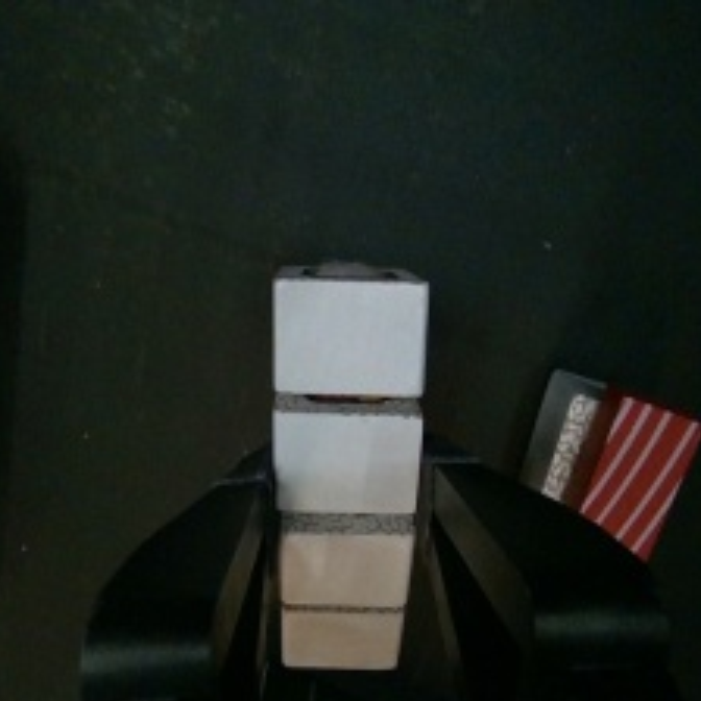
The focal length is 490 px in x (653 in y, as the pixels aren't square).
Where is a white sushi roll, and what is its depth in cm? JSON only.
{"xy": [352, 424], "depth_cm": 11.6}
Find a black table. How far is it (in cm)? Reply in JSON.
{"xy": [73, 283], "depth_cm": 18.3}
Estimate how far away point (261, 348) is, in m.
0.179
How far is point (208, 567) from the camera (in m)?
0.083
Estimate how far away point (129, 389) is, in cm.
18.9
